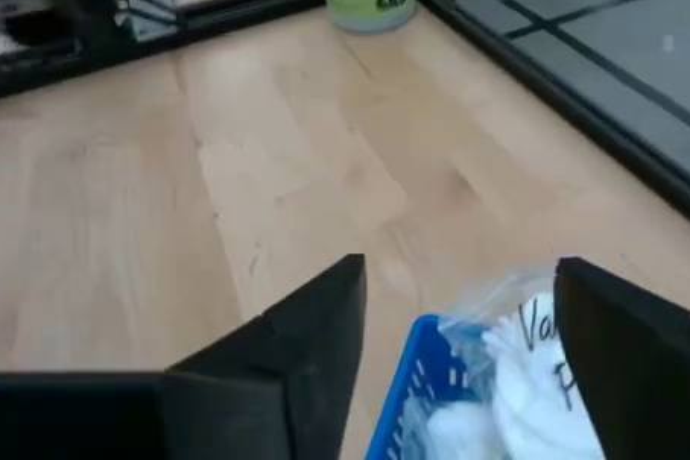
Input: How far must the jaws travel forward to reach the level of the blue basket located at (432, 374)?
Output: 92 millimetres
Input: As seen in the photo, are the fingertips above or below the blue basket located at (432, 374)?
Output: above
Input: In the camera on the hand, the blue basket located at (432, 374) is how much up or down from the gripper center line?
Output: down by 109 millimetres
